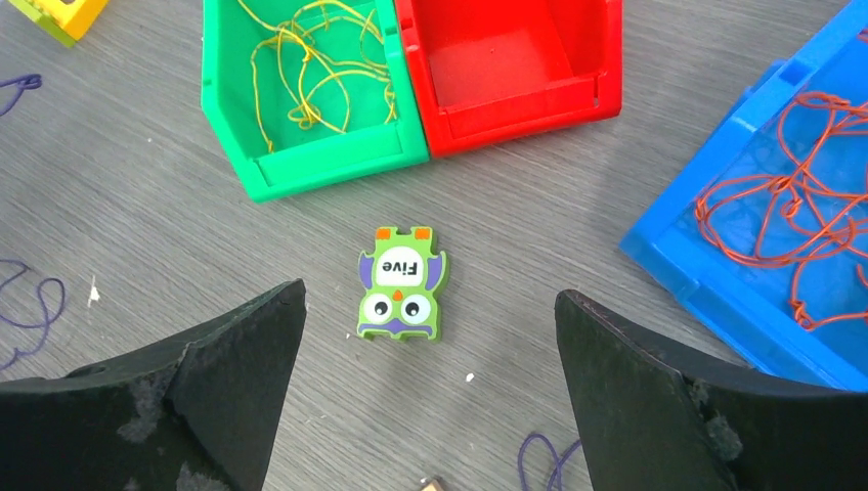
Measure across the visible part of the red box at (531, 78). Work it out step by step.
Physical span ≈ 12.3 cm
Edges: (411, 78), (621, 78)
Span in pixels = 621 − 411 = 210 px
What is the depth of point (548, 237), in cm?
28.0
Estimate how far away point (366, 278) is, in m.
0.271
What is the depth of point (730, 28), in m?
0.307
